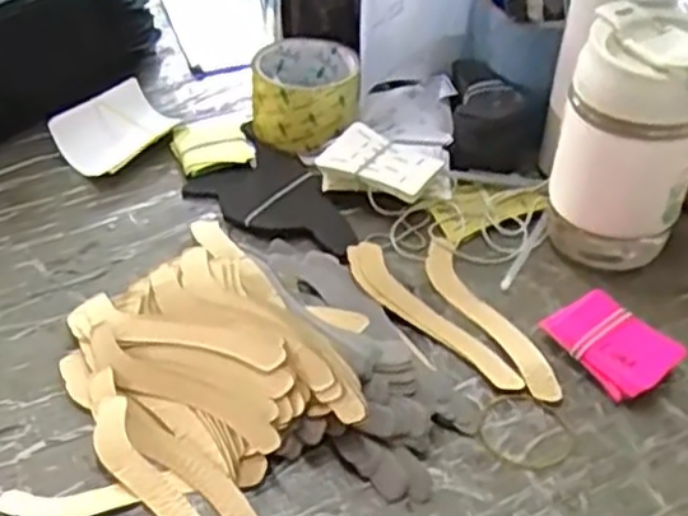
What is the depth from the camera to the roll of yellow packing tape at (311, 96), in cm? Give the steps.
Opposite edges: (305, 38), (305, 154)
True size across the line of sight ≈ 9.7 cm
Apparent size = 154 - 38 = 116 px
Focal length ≈ 850 px
Depth = focal length × true size / apparent size = 850 × 9.7 / 116 = 71.1 cm
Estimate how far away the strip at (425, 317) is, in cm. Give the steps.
Opposite edges: (349, 247), (505, 390)
True size across the line of sight ≈ 13.7 cm
Apparent size = √((505 - 349)² + (390 - 247)²) = 212 px
Depth = focal length × true size / apparent size = 850 × 13.7 / 212 = 54.9 cm
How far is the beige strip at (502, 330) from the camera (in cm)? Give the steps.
Opposite edges: (427, 249), (557, 402)
True size across the line of sight ≈ 13.1 cm
Apparent size = √((557 - 427)² + (402 - 249)²) = 201 px
Depth = focal length × true size / apparent size = 850 × 13.1 / 201 = 55.4 cm
